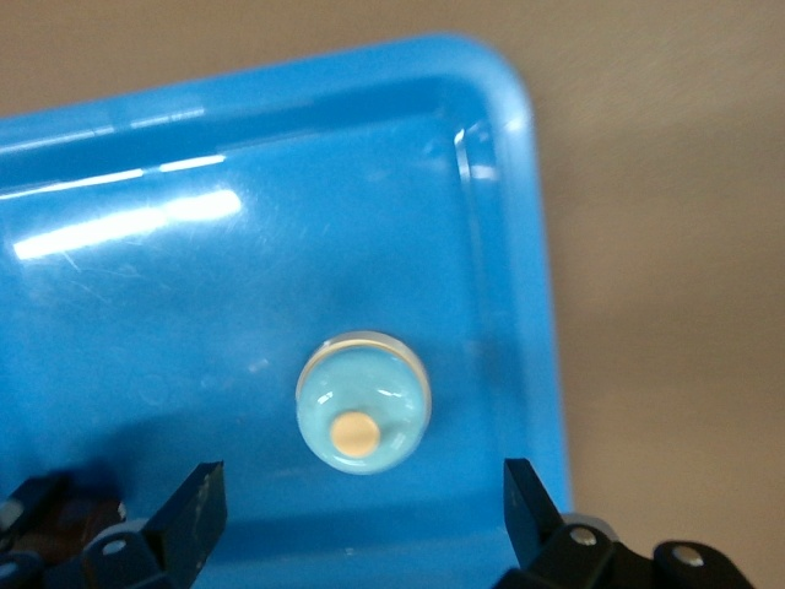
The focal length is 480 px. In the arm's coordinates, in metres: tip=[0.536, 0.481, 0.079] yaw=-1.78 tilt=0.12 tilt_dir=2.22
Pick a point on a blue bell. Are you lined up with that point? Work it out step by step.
Blue bell: at (364, 419)
Spot straight below the gripper: (377, 410)
Offset right in the picture ≈ -0.004 m
Offset up in the picture ≈ -0.003 m
Picture right, in the arm's axes = (cos(yaw), sin(yaw)) = (cos(-1.78), sin(-1.78)) = (-0.208, -0.978)
Picture up, in the arm's axes = (-sin(yaw), cos(yaw)) = (0.978, -0.208)
Move = offset right * picture right + offset up * picture up = -0.004 * (-0.208, -0.978) + (-0.003) * (0.978, -0.208) = (-0.002, 0.005) m
Target = tip + move = (0.536, 0.481) + (-0.002, 0.005) = (0.534, 0.486) m
Length of the move = sqrt((-0.002)^2 + 0.005^2) = 0.005 m
Lined up (within 0.02 m)? 0.005 < 0.02, so yes
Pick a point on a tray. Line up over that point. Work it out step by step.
Tray: at (149, 296)
Spot straight below the gripper: (377, 410)
Offset right in the picture ≈ -0.117 m
Offset up in the picture ≈ 0.045 m
Picture right, in the arm's axes = (cos(yaw), sin(yaw)) = (cos(-1.78), sin(-1.78)) = (-0.208, -0.978)
Picture up, in the arm's axes = (-sin(yaw), cos(yaw)) = (0.978, -0.208)
Move = offset right * picture right + offset up * picture up = -0.117 * (-0.208, -0.978) + 0.045 * (0.978, -0.208) = (0.068, 0.105) m
Target = tip + move = (0.536, 0.481) + (0.068, 0.105) = (0.604, 0.586) m
Length of the move = sqrt(0.068^2 + 0.105^2) = 0.125 m
Lined up already (within 0.02 m)? 0.125 >= 0.02, so no
